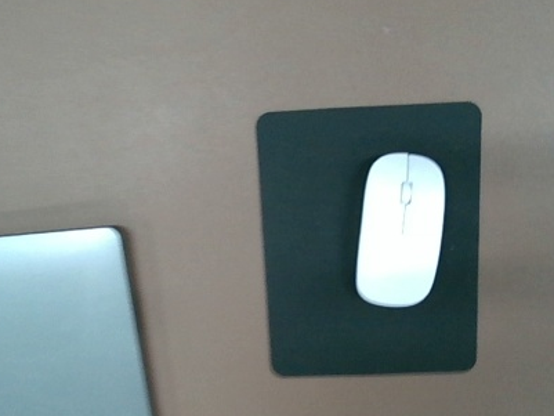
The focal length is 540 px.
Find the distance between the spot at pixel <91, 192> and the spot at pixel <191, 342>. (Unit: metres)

0.14 metres

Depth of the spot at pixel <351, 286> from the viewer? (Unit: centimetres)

41 centimetres

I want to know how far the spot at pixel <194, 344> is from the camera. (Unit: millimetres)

429 millimetres

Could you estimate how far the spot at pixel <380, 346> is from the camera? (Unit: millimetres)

417 millimetres

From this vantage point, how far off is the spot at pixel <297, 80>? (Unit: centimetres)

40 centimetres

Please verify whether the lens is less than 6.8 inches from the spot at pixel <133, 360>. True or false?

false

